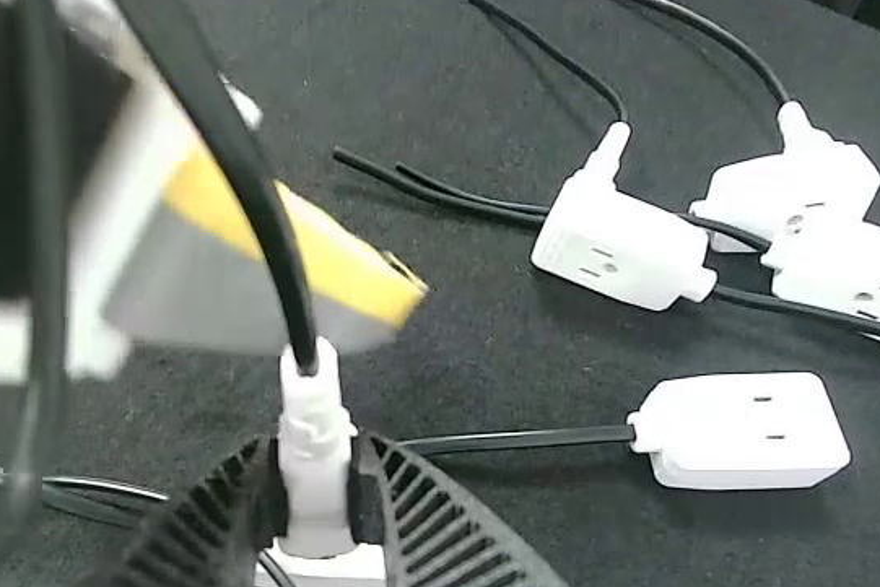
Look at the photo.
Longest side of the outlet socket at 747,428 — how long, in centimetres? 5.4
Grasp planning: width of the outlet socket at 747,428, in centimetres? 3.2
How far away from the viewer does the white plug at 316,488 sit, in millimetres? 122
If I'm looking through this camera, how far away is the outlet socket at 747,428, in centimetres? 20.4
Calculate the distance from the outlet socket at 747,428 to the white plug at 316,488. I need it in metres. 0.139
